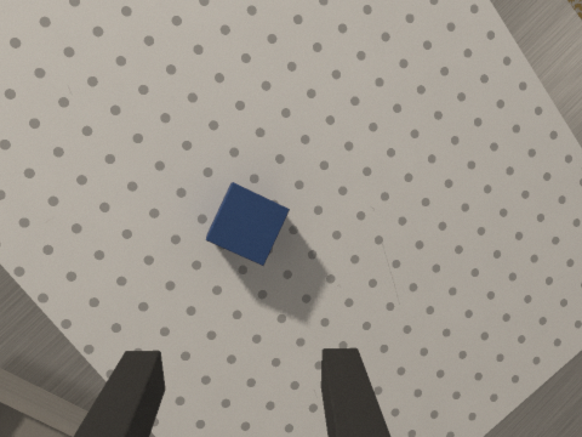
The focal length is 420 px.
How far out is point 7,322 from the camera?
23.0cm

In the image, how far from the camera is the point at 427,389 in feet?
0.908

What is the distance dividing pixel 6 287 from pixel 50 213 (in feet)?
0.156

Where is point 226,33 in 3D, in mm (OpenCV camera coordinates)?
(-37, -105, 240)

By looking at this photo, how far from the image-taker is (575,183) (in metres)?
0.287

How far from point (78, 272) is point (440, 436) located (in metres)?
0.249

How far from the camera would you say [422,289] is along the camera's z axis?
0.272 metres

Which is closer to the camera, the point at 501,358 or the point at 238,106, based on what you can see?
the point at 238,106

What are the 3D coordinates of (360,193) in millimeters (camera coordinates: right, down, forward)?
(42, -15, 261)

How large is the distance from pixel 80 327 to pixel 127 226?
0.206 ft

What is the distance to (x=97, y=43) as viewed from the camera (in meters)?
0.228

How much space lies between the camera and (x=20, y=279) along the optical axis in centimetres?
22.9

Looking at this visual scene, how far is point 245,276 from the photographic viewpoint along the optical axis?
0.251 meters

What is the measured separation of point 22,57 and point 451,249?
27.3 cm

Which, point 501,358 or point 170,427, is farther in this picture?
point 501,358

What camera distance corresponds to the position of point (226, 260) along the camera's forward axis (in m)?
0.248
